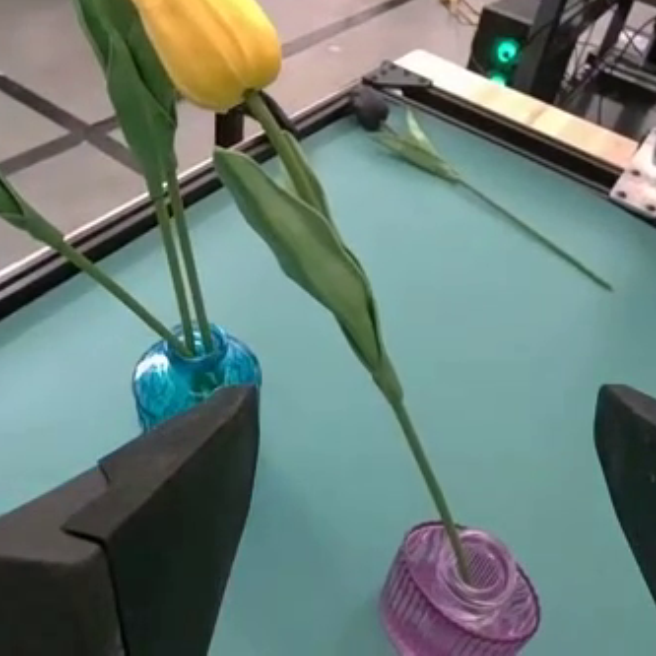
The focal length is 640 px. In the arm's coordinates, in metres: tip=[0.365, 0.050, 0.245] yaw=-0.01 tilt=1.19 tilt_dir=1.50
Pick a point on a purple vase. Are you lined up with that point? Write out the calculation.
Purple vase: at (463, 588)
Where the gripper would land if lowered vertically: below the picture
Gap right in the picture ≈ 0.054 m
Gap up in the picture ≈ 0.055 m
Picture right, in the arm's axes = (cos(yaw), sin(yaw)) = (cos(-0.01), sin(-0.01)) = (1.000, -0.010)
Picture up, in the arm's axes = (-sin(yaw), cos(yaw)) = (0.010, 1.000)
Move = gap right × picture right + gap up × picture up = 0.054 × (1.000, -0.010) + 0.055 × (0.010, 1.000) = (0.055, 0.054) m
Goal = tip + move = (0.365, 0.050) + (0.055, 0.054) = (0.420, 0.104) m
Distance to move = √(0.055² + 0.054²) = 0.077 m
Lined up (within 0.02 m)? 0.077 ≥ 0.02, so no
